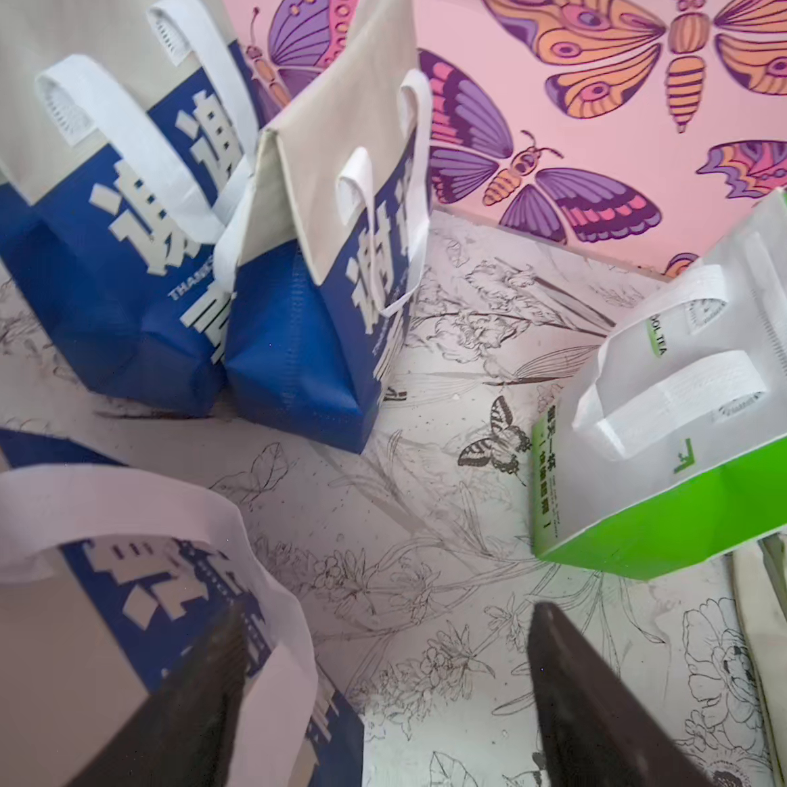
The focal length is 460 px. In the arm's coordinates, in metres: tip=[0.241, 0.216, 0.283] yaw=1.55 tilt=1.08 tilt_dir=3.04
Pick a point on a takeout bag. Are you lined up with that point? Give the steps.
Takeout bag: at (320, 252)
Where the gripper would land if lowered straight down: (328, 692)
Offset right in the image ≈ -0.029 m
Offset up in the image ≈ 0.172 m
Image right, in the arm's axes = (cos(yaw), sin(yaw)) = (cos(1.55), sin(1.55)) = (0.021, 1.000)
Image up, in the arm's axes = (-sin(yaw), cos(yaw)) = (-1.000, 0.021)
Move = offset right · image right + offset up · image up = -0.029 · (0.021, 1.000) + 0.172 · (-1.000, 0.021) = (-0.173, -0.025) m
Target = tip + move = (0.241, 0.216) + (-0.173, -0.025) = (0.068, 0.191) m
Distance to move = √((-0.173)² + (-0.025)²) = 0.175 m
Lined up (within 0.02 m)? 0.175 ≥ 0.02, so no
